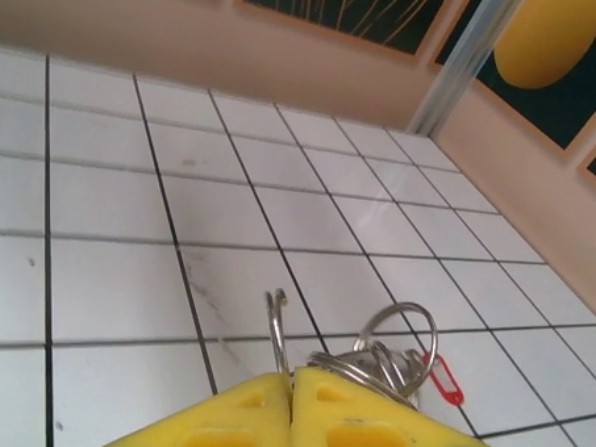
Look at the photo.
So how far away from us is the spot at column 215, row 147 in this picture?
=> about 58.1 centimeters
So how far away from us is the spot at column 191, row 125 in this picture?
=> about 59.9 centimeters
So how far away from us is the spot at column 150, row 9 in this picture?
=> about 64.7 centimeters
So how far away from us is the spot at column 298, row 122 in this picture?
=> about 72.2 centimeters
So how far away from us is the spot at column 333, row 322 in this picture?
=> about 43.7 centimeters
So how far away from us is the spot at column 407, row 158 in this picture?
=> about 78.0 centimeters
